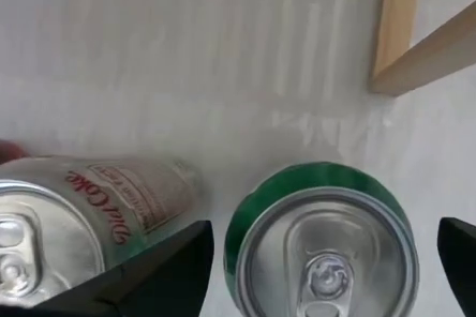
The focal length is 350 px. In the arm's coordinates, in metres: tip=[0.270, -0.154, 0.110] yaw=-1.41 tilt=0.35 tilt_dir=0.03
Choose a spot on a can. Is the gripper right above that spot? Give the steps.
Can: at (321, 256)
Spot straight below the gripper: (322, 239)
Offset right in the picture: about -0.003 m
Offset up in the picture: about -0.001 m
Picture right, in the arm's axes = (cos(yaw), sin(yaw)) = (cos(-1.41), sin(-1.41)) = (0.160, -0.987)
Picture up, in the arm's axes = (-sin(yaw), cos(yaw)) = (0.987, 0.160)
Move = offset right * picture right + offset up * picture up = -0.003 * (0.160, -0.987) + (-0.001) * (0.987, 0.160) = (-0.001, 0.003) m
Goal = tip + move = (0.270, -0.154) + (-0.001, 0.003) = (0.269, -0.151) m
Length of the move = sqrt((-0.001)^2 + 0.003^2) = 0.003 m
Lined up (within 0.02 m)? 0.003 < 0.02, so yes
